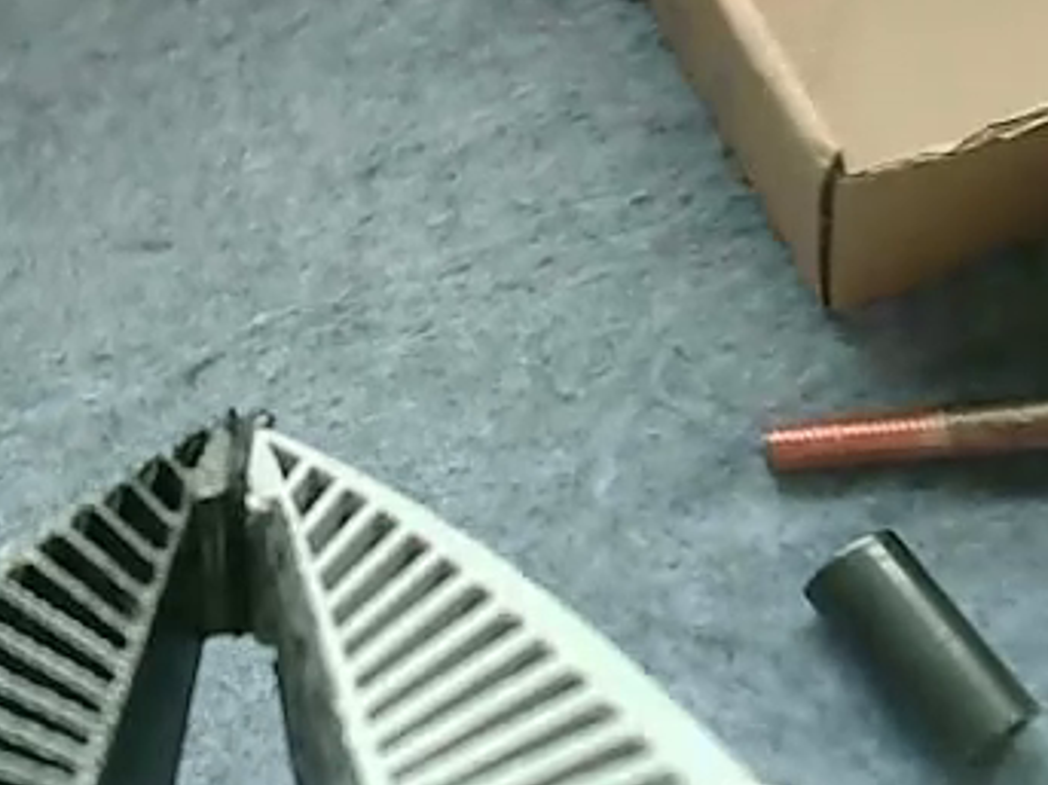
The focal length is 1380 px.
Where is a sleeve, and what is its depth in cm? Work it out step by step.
Pixel: (915, 642)
Edge pixels: (881, 681), (961, 614)
Span in the image = sqrt((961 - 881)**2 + (681 - 614)**2) = 104 px
Actual span ~ 1.6 cm
Depth = focal length * actual span / span in the image = 1380 * 1.6 / 104 = 21.2 cm
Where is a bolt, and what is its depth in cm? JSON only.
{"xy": [1015, 423], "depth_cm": 22.5}
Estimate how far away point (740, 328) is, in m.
0.258
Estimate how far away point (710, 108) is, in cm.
27.7
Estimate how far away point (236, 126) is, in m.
0.322
